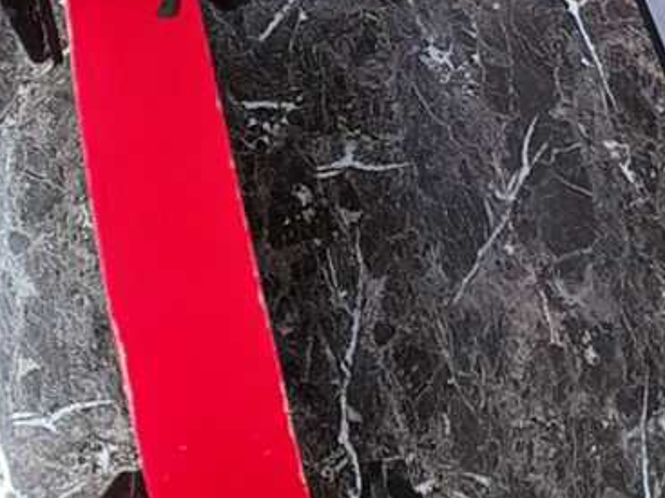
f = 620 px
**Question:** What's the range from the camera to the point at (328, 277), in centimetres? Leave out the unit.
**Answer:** 42.6

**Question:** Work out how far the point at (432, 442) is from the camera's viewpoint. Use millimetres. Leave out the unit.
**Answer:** 421

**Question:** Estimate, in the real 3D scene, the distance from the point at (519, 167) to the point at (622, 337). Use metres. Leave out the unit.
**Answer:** 0.163

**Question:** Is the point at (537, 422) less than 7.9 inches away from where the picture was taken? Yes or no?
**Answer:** No.

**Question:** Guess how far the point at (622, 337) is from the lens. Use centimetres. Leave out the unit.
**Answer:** 46.7

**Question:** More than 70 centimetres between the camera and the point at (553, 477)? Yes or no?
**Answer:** No.

